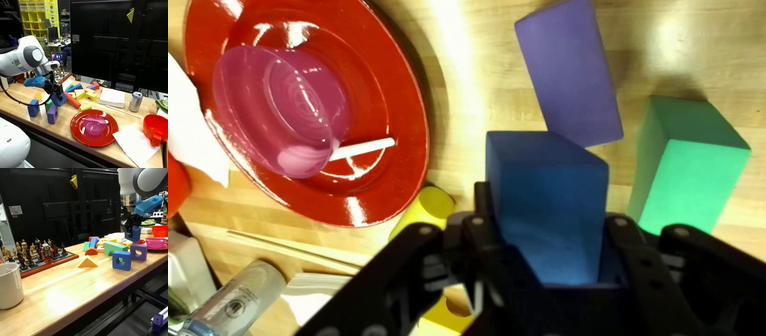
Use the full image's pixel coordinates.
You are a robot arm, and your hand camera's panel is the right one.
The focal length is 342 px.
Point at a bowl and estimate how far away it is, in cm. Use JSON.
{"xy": [280, 104], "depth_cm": 33.4}
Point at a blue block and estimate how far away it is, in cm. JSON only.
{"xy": [552, 218], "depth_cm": 12.2}
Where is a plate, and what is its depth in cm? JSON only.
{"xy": [407, 117], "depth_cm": 28.5}
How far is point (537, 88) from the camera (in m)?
0.18
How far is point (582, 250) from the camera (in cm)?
12.6
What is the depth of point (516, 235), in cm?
12.5
